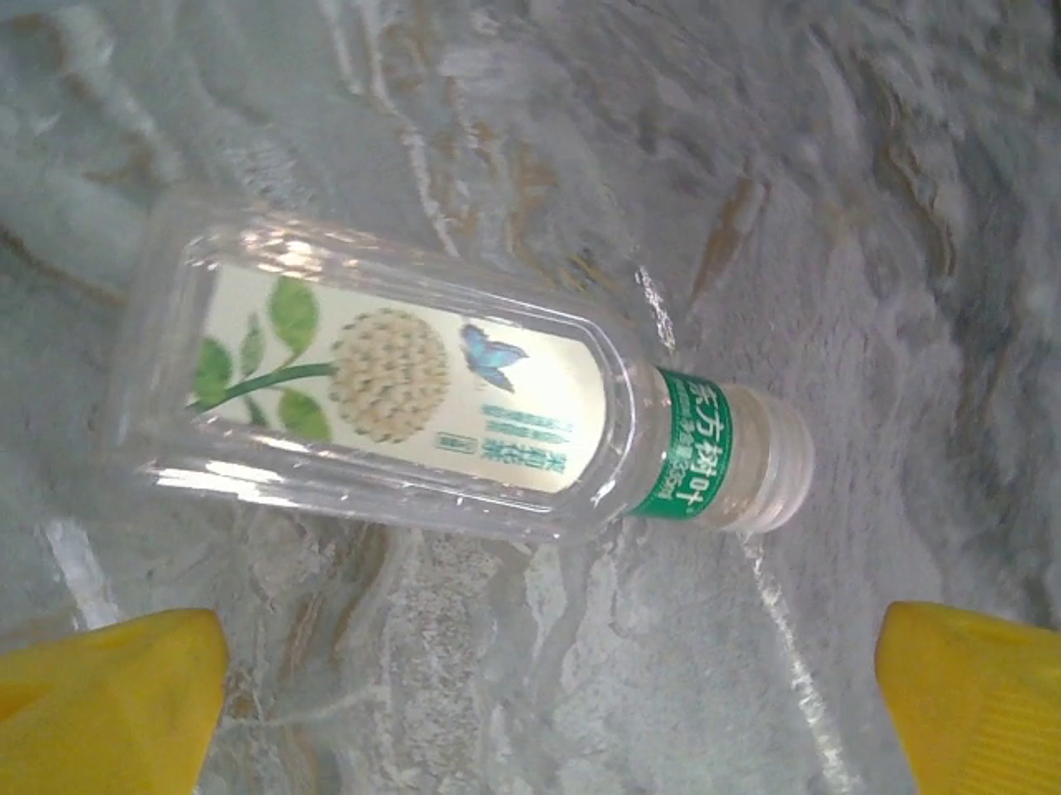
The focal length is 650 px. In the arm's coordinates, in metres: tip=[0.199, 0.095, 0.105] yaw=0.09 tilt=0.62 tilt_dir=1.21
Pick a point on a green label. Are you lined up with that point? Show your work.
Green label: at (702, 421)
Going straight down, the gripper lands at: (448, 558)
Error right in the picture ≈ 0.054 m
Error up in the picture ≈ 0.036 m
Picture right, in the arm's axes = (cos(yaw), sin(yaw)) = (cos(0.09), sin(0.09)) = (0.996, 0.090)
Picture up, in the arm's axes = (-sin(yaw), cos(yaw)) = (-0.090, 0.996)
Move = error right * picture right + error up * picture up = 0.054 * (0.996, 0.090) + 0.036 * (-0.090, 0.996) = (0.051, 0.041) m
Target = tip + move = (0.199, 0.095) + (0.051, 0.041) = (0.250, 0.136) m
Length of the move = sqrt(0.051^2 + 0.041^2) = 0.065 m
Lined up (within 0.02 m)? 0.065 >= 0.02, so no
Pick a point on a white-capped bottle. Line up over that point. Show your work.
White-capped bottle: at (307, 365)
Going straight down, the gripper lands at: (448, 558)
Error right in the picture ≈ -0.035 m
Error up in the picture ≈ 0.043 m
Picture right, in the arm's axes = (cos(yaw), sin(yaw)) = (cos(0.09), sin(0.09)) = (0.996, 0.090)
Picture up, in the arm's axes = (-sin(yaw), cos(yaw)) = (-0.090, 0.996)
Move = error right * picture right + error up * picture up = -0.035 * (0.996, 0.090) + 0.043 * (-0.090, 0.996) = (-0.039, 0.040) m
Target = tip + move = (0.199, 0.095) + (-0.039, 0.040) = (0.160, 0.135) m
Length of the move = sqrt((-0.039)^2 + 0.040^2) = 0.056 m
Lined up already (within 0.02 m)? 0.056 >= 0.02, so no
